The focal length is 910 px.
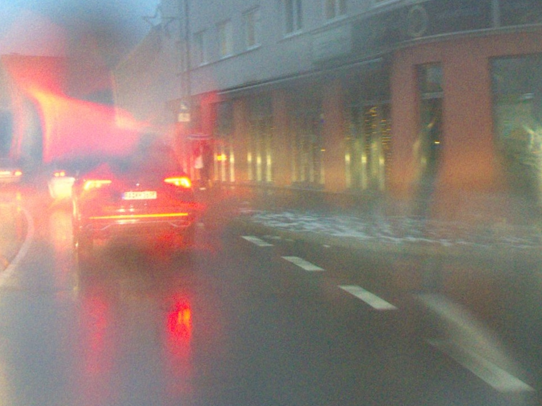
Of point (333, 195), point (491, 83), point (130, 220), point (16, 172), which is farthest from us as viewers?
point (16, 172)

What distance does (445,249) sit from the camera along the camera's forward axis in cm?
1380

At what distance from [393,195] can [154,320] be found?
9.39 m

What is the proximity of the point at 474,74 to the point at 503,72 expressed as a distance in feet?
3.20

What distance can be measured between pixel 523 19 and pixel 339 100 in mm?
6873

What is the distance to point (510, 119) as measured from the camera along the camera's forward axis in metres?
18.5

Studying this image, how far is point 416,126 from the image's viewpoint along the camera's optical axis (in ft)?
66.0

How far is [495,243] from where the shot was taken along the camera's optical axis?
13709 mm

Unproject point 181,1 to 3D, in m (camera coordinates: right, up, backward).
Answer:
(-3.85, 8.21, -38.56)

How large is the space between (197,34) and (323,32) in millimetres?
12917

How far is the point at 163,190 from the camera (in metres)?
13.3

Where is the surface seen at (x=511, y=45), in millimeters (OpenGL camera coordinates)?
(4848, 3009, -18005)

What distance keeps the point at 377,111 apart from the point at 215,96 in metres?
13.6

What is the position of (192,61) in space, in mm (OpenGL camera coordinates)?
(-3242, 5521, -37024)

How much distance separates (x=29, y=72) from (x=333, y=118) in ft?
147

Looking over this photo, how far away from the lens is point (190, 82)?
33.5 metres

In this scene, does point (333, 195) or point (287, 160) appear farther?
point (287, 160)

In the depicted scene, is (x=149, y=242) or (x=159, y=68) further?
(x=159, y=68)

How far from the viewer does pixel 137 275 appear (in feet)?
43.3

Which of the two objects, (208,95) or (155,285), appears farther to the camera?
(208,95)

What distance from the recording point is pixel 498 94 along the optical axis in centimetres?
1842

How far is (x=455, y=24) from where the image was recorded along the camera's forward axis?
61.2 feet

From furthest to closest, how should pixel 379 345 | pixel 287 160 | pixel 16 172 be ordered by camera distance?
pixel 16 172 → pixel 287 160 → pixel 379 345
